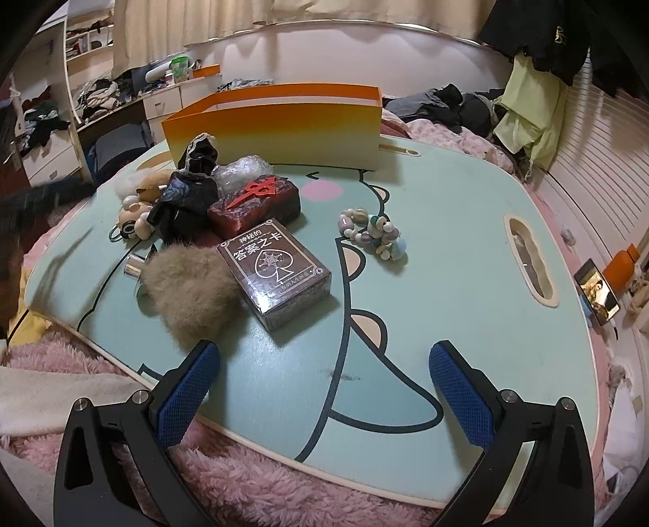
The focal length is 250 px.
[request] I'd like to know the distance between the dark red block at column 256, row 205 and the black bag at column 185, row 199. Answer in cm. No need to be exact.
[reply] 5
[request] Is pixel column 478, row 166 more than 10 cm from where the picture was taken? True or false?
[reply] true
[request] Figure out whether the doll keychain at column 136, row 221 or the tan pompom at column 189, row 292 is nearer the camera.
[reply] tan pompom
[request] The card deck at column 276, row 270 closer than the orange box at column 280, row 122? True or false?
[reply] true
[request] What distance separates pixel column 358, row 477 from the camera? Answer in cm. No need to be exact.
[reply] 7
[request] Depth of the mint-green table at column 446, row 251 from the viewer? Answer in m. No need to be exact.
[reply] 0.16
